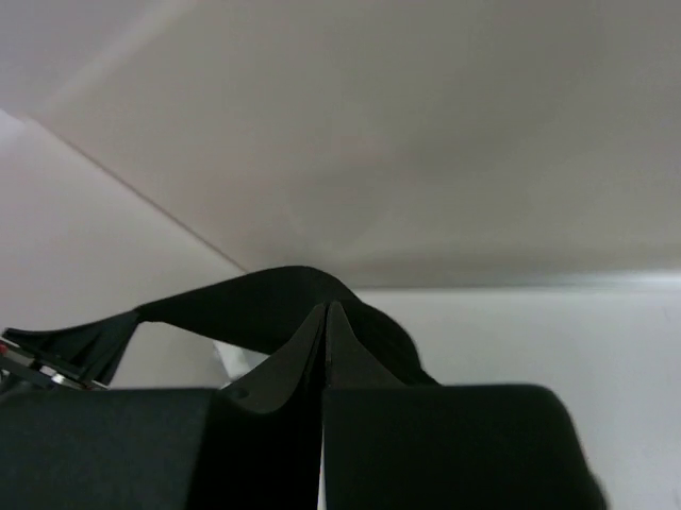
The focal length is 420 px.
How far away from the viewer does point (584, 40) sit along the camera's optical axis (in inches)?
12.68

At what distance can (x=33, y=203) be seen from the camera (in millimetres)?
692

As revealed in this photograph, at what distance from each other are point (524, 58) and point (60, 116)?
2.214 feet

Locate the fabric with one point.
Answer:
(245, 308)

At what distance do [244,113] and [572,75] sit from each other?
356mm

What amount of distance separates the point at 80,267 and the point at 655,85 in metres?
0.849

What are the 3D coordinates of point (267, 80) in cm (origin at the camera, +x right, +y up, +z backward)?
(-8.1, 19.4, -45.3)

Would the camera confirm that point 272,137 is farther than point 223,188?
No

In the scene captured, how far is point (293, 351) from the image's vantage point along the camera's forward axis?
0.100m

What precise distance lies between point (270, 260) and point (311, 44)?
0.601 m

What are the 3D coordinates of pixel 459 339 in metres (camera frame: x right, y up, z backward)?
(0.176, -0.122, -0.630)

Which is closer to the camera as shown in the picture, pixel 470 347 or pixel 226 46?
pixel 226 46

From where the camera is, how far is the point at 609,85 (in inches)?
13.71

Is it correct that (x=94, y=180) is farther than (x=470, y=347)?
Yes

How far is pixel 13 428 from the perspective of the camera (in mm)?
32

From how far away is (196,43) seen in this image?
0.435 meters

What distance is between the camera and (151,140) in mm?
634

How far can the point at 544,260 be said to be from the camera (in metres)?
0.611
